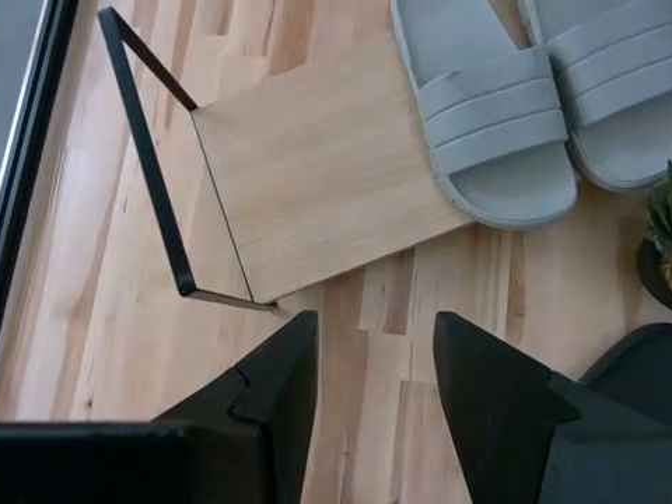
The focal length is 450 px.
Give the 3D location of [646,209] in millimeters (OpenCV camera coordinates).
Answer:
(288, -40, 413)

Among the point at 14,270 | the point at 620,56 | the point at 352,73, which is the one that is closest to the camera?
the point at 620,56

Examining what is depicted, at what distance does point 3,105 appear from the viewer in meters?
1.60

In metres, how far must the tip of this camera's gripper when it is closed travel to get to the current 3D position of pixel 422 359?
0.32

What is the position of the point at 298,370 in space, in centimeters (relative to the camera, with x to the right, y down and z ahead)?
(-0.6, 2.0, 7.5)

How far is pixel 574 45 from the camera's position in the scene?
13.35 inches

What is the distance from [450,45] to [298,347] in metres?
0.40

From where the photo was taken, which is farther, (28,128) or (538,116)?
(28,128)

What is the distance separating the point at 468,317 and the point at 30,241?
455mm

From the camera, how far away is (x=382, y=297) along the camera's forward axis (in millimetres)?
428

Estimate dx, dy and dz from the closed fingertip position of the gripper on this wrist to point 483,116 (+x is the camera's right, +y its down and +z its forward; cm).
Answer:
(10.0, -12.2, 23.2)

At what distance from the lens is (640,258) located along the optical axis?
15.19 inches

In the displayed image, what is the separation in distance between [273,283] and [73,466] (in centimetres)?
36.3

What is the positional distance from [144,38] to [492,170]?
1.330 feet

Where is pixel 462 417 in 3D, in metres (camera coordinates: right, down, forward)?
(0.025, 0.033, 0.088)

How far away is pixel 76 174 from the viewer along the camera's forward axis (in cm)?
48.7

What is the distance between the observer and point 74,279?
18.41 inches

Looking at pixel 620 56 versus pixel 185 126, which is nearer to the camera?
pixel 620 56

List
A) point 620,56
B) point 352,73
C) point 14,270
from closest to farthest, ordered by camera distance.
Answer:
1. point 620,56
2. point 352,73
3. point 14,270

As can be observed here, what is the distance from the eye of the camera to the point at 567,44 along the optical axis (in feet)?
1.11

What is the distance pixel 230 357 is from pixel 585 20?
42.9cm

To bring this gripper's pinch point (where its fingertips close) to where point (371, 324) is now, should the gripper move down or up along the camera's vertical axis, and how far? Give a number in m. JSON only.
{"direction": "down", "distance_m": 0.048}

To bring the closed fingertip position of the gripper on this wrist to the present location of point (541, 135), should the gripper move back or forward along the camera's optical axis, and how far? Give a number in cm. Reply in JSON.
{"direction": "forward", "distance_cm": 22.5}

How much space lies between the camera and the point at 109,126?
1.615 feet

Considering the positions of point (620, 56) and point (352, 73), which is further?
point (352, 73)

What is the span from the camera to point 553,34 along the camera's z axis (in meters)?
0.37

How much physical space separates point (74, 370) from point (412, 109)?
41.3 centimetres
